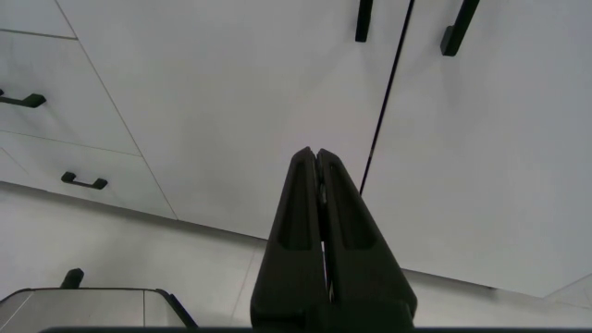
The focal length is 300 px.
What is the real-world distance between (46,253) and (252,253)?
0.52m

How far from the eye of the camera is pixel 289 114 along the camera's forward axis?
378 mm

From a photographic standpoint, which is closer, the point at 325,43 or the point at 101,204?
the point at 325,43

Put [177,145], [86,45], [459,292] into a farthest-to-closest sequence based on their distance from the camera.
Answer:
1. [459,292]
2. [177,145]
3. [86,45]

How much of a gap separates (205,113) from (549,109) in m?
0.39

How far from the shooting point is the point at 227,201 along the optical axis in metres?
0.57

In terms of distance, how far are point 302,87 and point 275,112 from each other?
0.178 feet

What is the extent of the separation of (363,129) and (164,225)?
641mm

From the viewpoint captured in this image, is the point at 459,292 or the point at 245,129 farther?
the point at 459,292

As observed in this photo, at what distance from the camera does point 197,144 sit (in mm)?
472

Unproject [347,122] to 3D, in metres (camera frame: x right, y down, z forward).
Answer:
(0.060, -0.054, 0.365)

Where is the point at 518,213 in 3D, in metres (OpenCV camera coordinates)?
(0.301, 0.061, 0.416)

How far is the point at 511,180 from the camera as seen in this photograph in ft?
1.23

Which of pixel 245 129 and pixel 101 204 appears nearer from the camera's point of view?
pixel 245 129

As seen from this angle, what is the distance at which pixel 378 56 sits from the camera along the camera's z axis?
294 mm

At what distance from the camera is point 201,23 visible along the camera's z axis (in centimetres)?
31.9

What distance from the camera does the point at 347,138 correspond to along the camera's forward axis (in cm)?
38.3

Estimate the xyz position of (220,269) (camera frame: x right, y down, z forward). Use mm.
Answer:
(-180, 241, 723)

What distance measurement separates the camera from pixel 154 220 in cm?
81.3

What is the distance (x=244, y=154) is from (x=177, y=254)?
16.90 inches

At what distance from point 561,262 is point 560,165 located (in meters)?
0.24

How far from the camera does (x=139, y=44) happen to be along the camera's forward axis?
1.179 ft

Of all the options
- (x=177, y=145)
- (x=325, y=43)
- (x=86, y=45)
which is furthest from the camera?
(x=177, y=145)
